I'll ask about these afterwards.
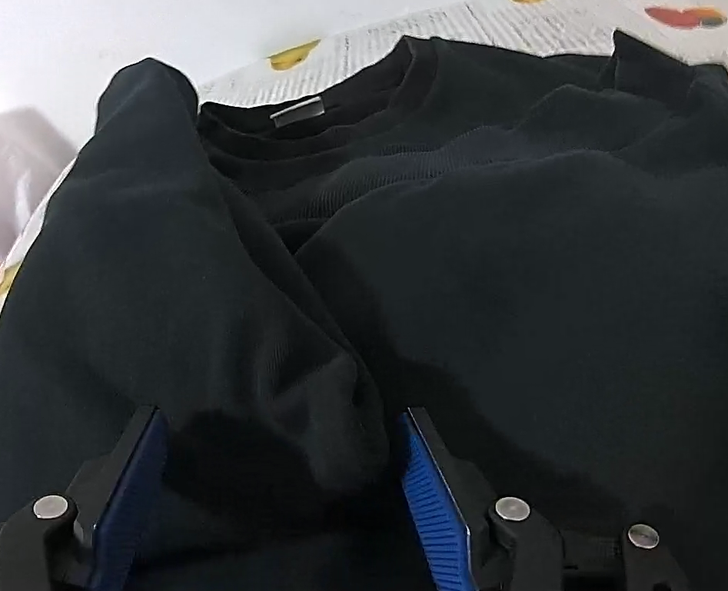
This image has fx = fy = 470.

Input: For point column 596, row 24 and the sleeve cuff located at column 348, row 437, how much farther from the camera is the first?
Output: approximately 19.6 centimeters
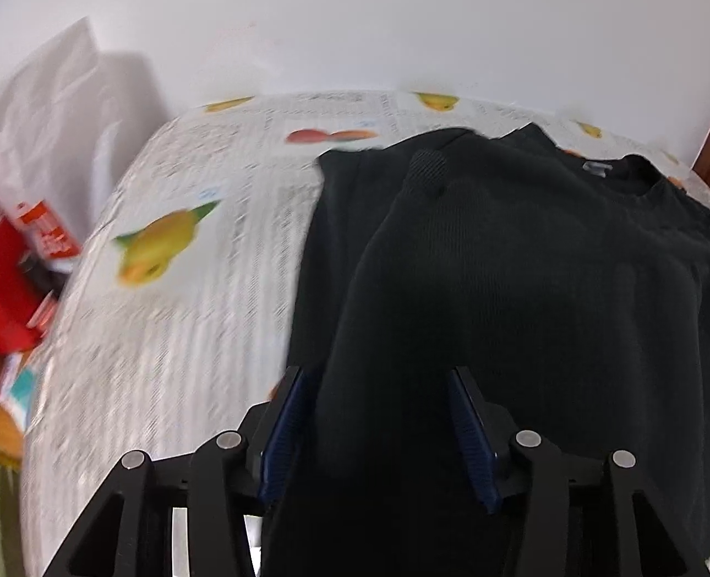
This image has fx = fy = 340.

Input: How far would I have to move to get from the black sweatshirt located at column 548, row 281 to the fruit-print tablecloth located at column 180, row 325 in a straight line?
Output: approximately 19.7 centimeters
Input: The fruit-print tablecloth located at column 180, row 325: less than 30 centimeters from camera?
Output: yes
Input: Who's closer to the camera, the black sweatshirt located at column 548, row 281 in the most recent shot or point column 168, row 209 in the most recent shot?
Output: the black sweatshirt located at column 548, row 281 in the most recent shot
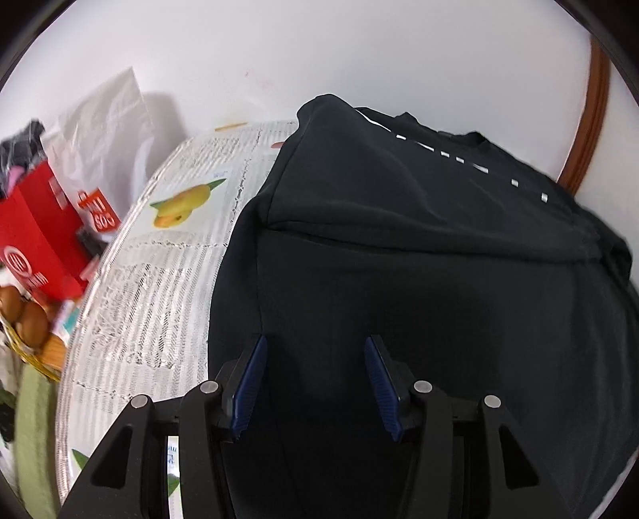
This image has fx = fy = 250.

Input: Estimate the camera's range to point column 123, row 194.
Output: approximately 30.3 centimeters
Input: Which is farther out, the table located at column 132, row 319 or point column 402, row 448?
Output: the table located at column 132, row 319
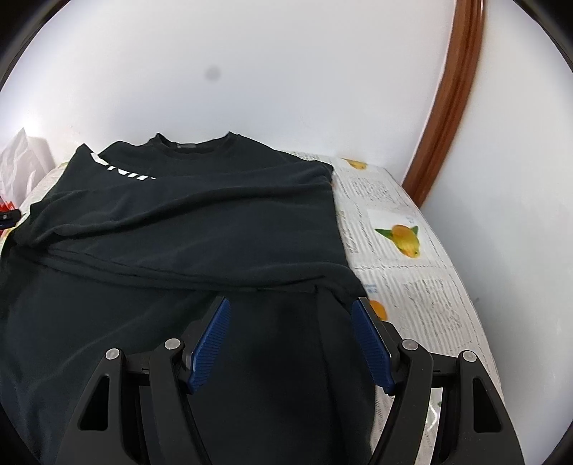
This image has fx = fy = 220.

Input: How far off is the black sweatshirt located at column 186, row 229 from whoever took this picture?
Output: approximately 23.1 centimeters
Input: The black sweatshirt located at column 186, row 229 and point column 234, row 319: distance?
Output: approximately 12.2 centimeters
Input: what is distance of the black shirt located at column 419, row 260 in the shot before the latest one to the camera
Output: approximately 16.7 centimeters
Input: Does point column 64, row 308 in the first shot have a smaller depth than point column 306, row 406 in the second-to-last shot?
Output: no
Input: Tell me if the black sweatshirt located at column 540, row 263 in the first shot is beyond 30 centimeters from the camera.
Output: no
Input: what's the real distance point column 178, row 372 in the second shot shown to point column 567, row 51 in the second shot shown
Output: approximately 53.6 centimeters
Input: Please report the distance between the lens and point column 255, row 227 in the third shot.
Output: approximately 17.3 centimeters
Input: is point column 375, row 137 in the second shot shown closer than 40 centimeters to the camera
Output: yes
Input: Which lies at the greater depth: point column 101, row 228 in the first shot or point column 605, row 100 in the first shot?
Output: point column 605, row 100 in the first shot
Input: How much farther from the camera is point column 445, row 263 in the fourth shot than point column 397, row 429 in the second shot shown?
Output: 16.0 centimeters
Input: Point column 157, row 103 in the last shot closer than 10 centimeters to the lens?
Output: no
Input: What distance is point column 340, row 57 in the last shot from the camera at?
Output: approximately 31.4 centimeters
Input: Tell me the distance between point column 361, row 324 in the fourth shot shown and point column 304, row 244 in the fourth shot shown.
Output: approximately 15.3 centimeters
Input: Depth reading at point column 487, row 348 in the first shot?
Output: approximately 13.6 centimeters
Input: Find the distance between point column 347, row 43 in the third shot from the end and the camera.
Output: approximately 31.8 centimeters
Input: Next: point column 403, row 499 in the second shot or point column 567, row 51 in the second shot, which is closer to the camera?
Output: point column 403, row 499 in the second shot
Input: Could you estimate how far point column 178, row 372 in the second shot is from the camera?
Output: approximately 14.7 centimeters
